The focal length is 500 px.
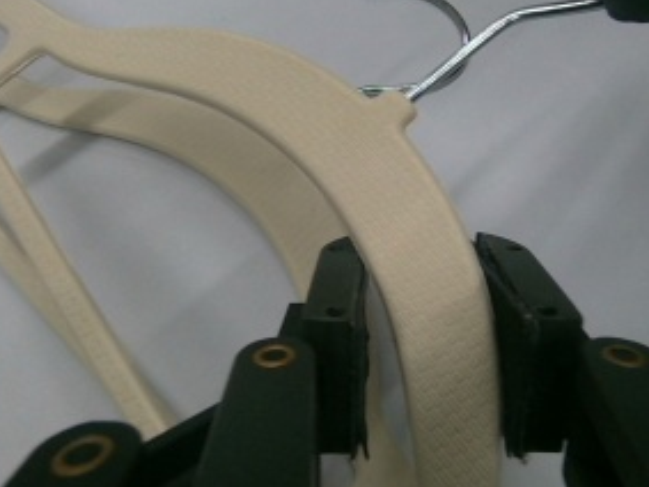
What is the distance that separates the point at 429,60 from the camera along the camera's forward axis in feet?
0.52

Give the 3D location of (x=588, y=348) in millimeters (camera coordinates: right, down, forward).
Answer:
(37, 15, 66)

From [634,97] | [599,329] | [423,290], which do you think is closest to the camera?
[423,290]

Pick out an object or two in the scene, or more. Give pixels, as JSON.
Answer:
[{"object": "cream hanger", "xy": [365, 166]}]

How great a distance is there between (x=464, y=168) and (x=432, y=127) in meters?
0.02

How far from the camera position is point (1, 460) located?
112 mm

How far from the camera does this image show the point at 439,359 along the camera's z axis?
3.04 inches

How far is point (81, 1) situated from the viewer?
17.0 cm

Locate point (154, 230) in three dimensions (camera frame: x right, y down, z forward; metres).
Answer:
(-0.044, -0.003, 0.134)

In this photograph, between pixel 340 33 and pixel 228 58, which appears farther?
pixel 340 33

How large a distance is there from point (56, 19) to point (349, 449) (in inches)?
4.07

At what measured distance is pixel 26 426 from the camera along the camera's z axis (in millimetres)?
115

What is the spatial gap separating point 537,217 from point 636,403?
84 mm

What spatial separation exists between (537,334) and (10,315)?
120 millimetres

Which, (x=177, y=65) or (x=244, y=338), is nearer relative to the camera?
(x=177, y=65)

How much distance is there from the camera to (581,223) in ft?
0.43

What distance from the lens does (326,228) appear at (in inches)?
4.55

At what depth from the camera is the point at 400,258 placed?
7.9cm
